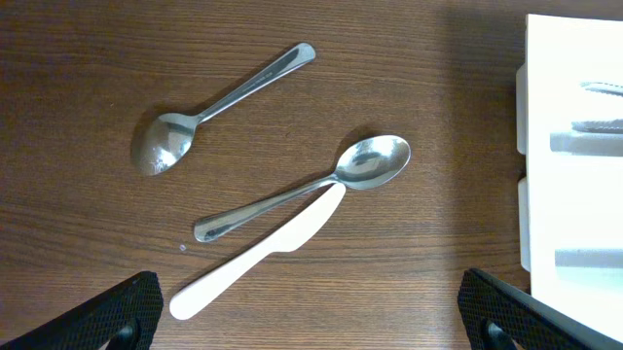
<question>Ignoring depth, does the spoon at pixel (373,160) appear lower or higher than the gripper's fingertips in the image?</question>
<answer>Higher</answer>
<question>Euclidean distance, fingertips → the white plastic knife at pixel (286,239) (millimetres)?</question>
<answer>Approximately 177 millimetres</answer>
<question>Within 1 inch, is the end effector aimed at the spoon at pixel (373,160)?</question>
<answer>No</answer>
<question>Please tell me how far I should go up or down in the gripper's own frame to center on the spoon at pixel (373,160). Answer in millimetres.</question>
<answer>38 millimetres down</answer>
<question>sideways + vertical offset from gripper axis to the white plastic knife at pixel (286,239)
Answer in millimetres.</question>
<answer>22 millimetres left and 95 millimetres down</answer>
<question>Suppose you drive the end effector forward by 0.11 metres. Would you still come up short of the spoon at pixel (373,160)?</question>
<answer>Yes</answer>
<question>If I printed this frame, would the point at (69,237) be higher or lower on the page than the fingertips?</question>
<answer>Higher</answer>
